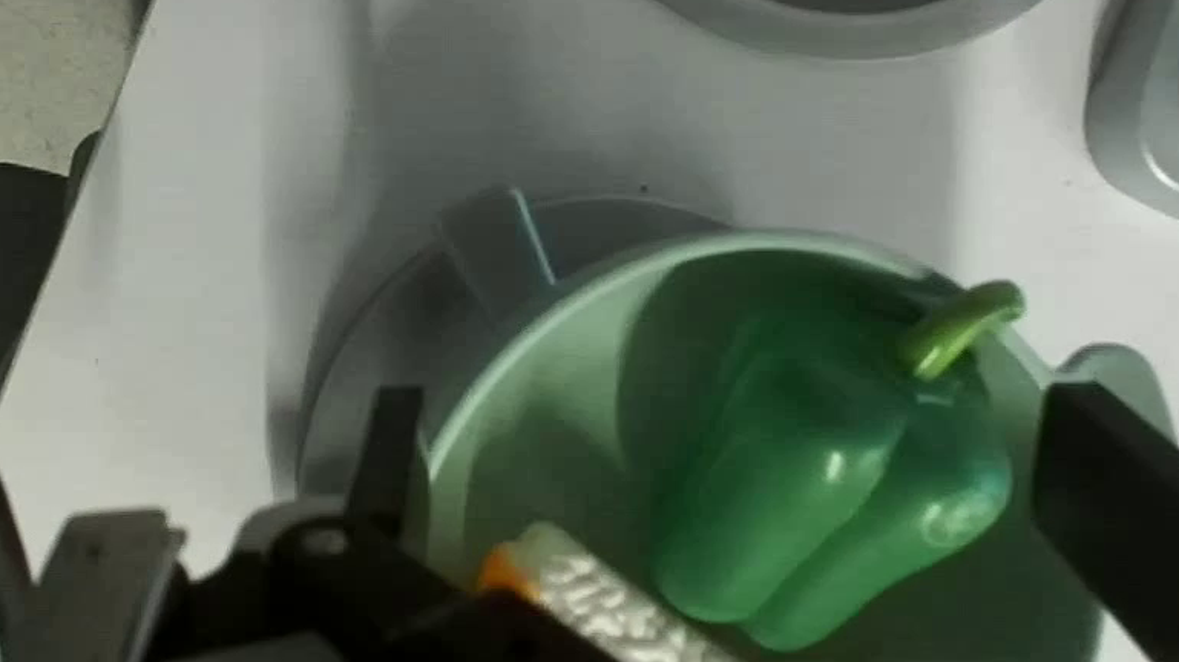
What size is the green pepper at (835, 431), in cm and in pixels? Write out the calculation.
Physical span: about 5.3 cm
Edge pixels: (824, 636), (843, 307)
Span in pixels = sqrt((843 - 824)^2 + (636 - 307)^2) = 330 px
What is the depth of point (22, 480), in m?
0.23
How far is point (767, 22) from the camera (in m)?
0.24
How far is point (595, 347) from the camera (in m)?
0.18
